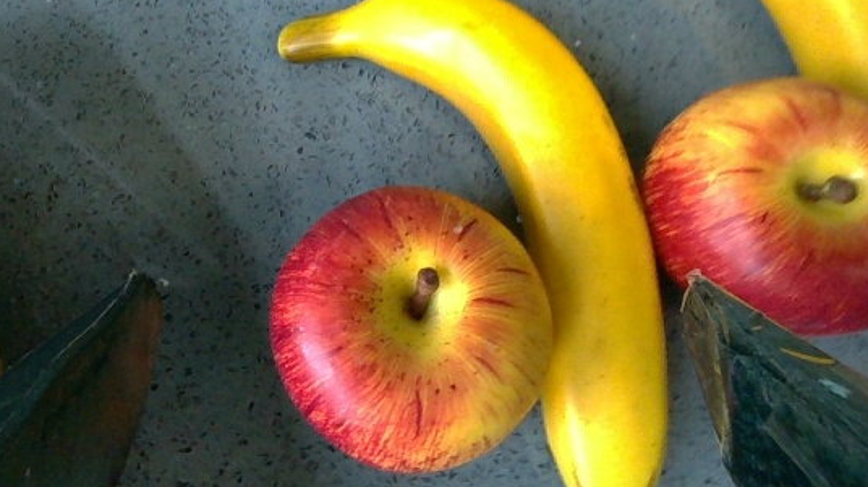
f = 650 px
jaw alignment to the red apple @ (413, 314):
6 mm right; 45 mm down.
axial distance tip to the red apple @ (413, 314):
44 mm.
